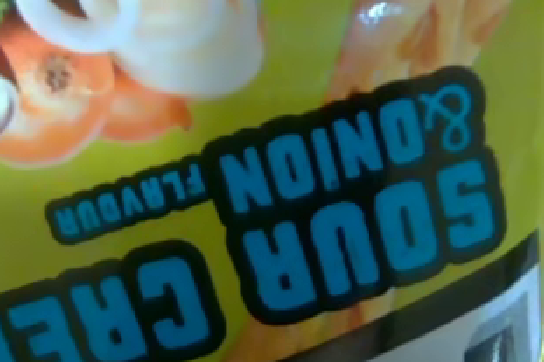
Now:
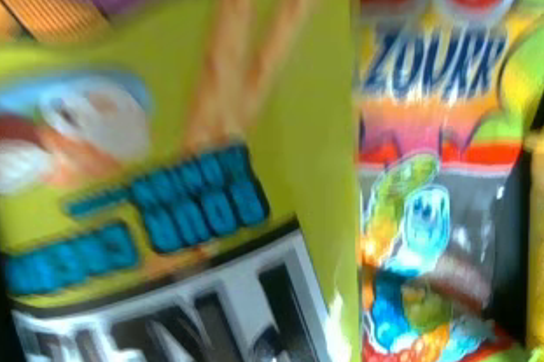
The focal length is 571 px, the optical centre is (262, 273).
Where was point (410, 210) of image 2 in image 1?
hidden
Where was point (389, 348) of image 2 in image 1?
hidden
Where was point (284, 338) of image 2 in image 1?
moved
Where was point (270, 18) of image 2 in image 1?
out of view
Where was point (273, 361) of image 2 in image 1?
moved
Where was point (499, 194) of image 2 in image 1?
hidden
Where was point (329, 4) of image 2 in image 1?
out of view
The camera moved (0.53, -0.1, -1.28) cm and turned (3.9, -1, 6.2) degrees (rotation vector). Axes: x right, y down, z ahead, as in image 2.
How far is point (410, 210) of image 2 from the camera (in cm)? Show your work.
In image 1: hidden, so can't triangulate
Depth by eye ~ 15.3 cm
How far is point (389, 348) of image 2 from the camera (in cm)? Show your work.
In image 1: hidden, so can't triangulate
Depth by eye ~ 15.5 cm
